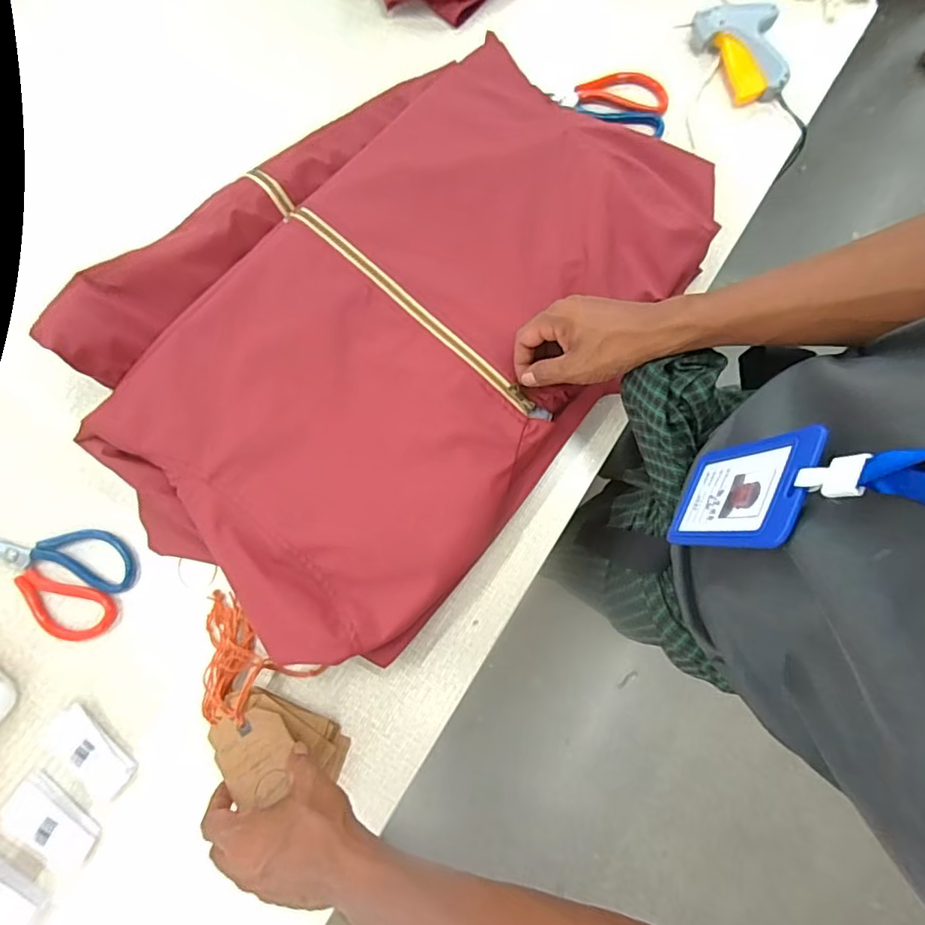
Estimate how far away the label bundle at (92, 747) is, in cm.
47.1
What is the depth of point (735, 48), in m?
0.575
